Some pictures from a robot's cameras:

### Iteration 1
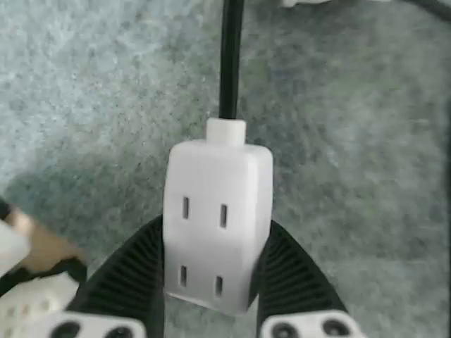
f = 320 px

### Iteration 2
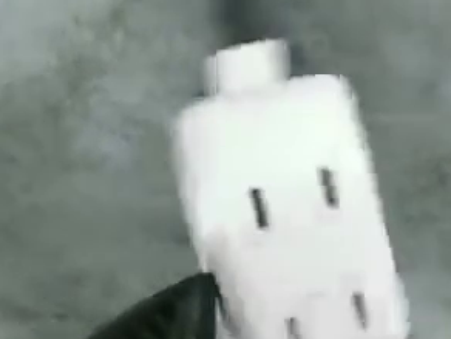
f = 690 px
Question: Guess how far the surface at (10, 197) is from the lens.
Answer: 0.137 m

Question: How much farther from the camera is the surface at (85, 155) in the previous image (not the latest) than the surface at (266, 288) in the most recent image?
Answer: 0.026 m

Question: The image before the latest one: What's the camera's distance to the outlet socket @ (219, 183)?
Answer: 0.099 m

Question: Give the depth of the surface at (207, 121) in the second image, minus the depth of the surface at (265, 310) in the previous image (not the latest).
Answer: 0.030 m

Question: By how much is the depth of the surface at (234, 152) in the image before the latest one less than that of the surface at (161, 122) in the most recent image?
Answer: 0.031 m

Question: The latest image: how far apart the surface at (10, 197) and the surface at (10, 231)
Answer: 0.008 m

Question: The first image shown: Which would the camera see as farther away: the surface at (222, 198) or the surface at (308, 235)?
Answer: The surface at (308, 235)

